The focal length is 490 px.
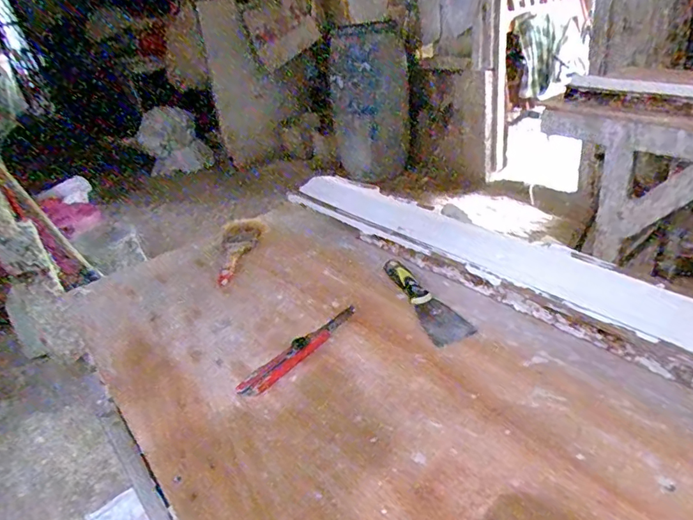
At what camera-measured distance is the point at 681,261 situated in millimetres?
2066

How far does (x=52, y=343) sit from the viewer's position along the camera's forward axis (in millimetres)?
1925

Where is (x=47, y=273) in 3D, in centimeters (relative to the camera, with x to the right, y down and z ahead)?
(-105.1, 4.8, 171.6)

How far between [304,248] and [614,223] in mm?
1044

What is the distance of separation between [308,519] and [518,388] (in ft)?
0.85

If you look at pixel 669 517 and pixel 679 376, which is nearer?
pixel 669 517

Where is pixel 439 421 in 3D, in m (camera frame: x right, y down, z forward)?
(0.096, 0.167, 0.506)

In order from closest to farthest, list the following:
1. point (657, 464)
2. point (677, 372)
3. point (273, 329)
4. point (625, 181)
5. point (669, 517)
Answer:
point (669, 517), point (657, 464), point (677, 372), point (273, 329), point (625, 181)

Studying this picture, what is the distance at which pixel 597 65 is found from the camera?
7.332 ft

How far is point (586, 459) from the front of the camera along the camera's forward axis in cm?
45.7

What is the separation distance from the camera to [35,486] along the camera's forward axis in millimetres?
1461

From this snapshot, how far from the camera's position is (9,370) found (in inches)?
76.31

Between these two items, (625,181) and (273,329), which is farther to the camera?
(625,181)

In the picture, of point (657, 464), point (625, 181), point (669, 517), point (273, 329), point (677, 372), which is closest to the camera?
point (669, 517)

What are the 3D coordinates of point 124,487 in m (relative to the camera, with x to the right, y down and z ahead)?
(-0.643, 0.658, 1.415)

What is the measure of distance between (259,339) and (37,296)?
4.940 ft

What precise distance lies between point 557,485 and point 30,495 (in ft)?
5.19

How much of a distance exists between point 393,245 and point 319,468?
421 mm

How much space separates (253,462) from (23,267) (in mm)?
1562

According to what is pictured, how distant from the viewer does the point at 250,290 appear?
2.484 feet

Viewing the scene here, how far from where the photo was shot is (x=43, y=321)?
1.85 metres

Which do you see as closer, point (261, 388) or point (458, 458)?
point (458, 458)

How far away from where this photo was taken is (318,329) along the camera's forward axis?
25.79 inches
